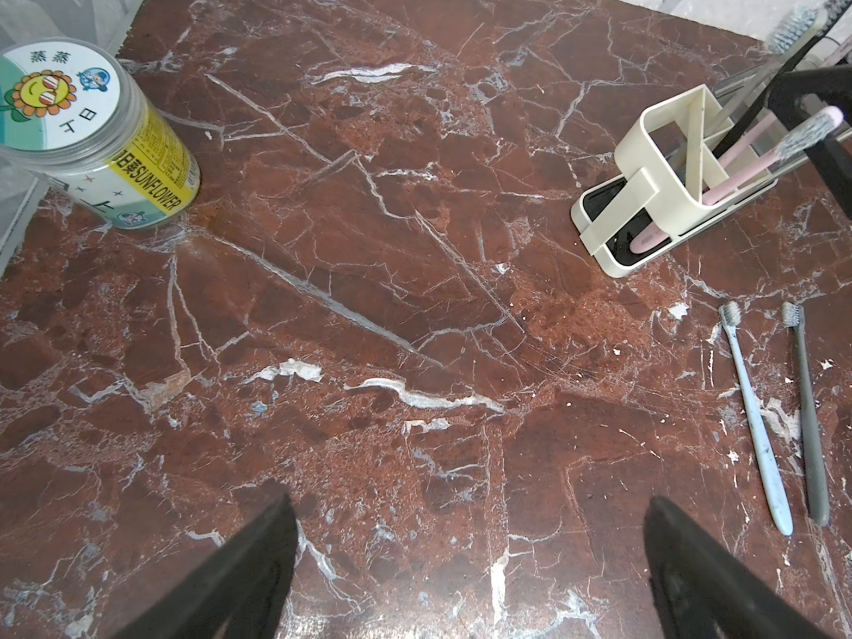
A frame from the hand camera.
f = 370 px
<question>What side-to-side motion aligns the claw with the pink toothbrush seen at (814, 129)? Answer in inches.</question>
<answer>Something like 6.8 inches right.</answer>
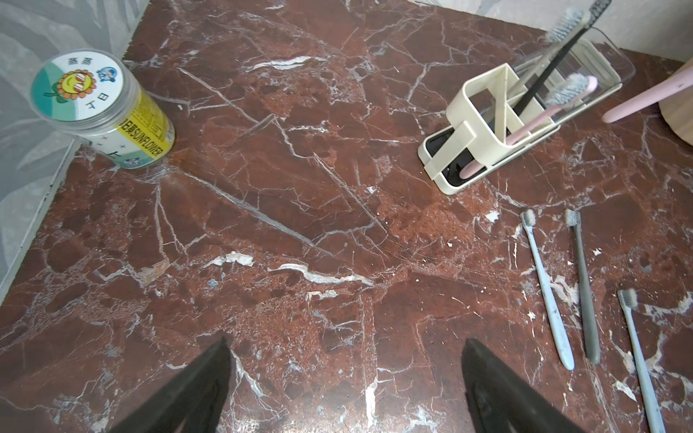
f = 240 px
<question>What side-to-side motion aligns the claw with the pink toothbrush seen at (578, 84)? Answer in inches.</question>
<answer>Something like 5.9 inches right.</answer>
